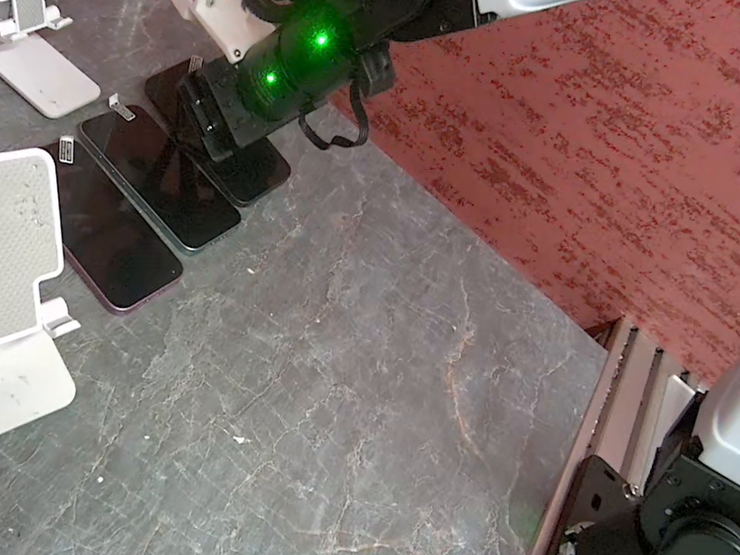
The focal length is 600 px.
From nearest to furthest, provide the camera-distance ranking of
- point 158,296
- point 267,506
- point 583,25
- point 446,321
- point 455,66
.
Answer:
1. point 267,506
2. point 158,296
3. point 446,321
4. point 583,25
5. point 455,66

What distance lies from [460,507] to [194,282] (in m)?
0.240

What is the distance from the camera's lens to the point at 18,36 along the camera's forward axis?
0.436 meters

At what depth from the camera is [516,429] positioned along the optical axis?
54.0cm

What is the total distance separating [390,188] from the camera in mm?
659

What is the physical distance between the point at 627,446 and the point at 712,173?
0.244m

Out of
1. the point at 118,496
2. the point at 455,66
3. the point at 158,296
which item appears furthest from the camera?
the point at 455,66

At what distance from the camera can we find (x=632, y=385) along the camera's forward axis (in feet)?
2.187

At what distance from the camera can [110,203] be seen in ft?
1.402

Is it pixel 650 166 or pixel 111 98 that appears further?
pixel 650 166

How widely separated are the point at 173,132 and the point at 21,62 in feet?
0.473

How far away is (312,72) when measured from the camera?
40.0 centimetres

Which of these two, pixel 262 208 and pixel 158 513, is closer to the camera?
pixel 158 513

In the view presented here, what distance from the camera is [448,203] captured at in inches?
30.17

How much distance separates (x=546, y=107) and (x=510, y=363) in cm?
25.5

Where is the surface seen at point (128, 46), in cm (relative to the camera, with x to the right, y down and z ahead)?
(-24.4, -22.1, 56.9)

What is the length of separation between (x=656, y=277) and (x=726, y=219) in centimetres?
7.9

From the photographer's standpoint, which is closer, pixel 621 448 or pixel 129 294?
pixel 129 294

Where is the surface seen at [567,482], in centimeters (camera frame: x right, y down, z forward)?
(14.3, 15.0, 53.6)

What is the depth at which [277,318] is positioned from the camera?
0.467 m

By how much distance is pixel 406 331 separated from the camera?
1.769 ft

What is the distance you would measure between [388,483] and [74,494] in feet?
0.698

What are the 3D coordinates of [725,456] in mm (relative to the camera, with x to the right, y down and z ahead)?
(171, 84, 369)
